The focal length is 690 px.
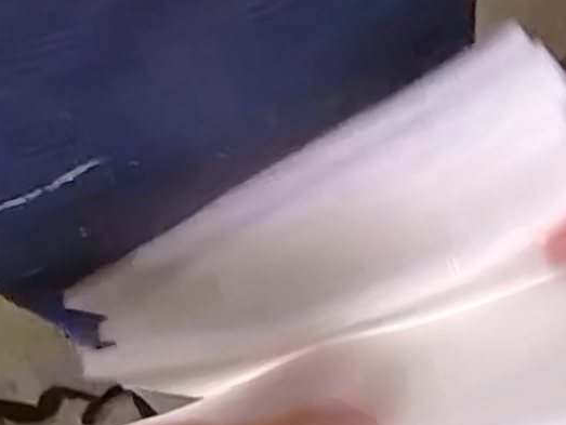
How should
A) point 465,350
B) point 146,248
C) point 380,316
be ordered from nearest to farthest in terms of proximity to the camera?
point 465,350 → point 380,316 → point 146,248

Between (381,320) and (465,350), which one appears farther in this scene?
(381,320)

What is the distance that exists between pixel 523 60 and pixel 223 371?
0.173m

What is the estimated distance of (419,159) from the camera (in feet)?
0.776

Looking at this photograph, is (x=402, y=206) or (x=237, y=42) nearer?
(x=237, y=42)

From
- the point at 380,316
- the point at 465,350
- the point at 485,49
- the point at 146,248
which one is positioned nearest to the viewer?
the point at 485,49

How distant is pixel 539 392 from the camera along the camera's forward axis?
0.696 ft

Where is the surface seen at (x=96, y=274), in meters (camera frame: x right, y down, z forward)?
(-0.079, 0.027, 0.302)

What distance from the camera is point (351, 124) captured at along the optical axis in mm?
245

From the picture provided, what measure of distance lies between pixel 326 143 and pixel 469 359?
9.3 cm

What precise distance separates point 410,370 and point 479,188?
0.075 meters

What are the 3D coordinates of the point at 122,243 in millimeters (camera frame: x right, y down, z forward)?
(-65, 13, 287)

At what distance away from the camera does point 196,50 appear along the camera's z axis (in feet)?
0.716

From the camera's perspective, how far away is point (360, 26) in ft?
0.793

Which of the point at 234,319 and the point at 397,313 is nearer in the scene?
the point at 397,313

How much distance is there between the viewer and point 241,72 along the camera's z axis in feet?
0.751

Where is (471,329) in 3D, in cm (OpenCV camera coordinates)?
(6.7, 4.2, 24.0)

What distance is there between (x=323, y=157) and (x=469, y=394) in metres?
0.099

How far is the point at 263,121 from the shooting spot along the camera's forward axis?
24.5 cm

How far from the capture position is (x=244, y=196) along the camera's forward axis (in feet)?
0.880

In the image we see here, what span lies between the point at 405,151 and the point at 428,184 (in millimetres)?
14

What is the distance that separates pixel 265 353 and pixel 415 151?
11.1 centimetres

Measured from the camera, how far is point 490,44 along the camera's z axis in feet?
0.709
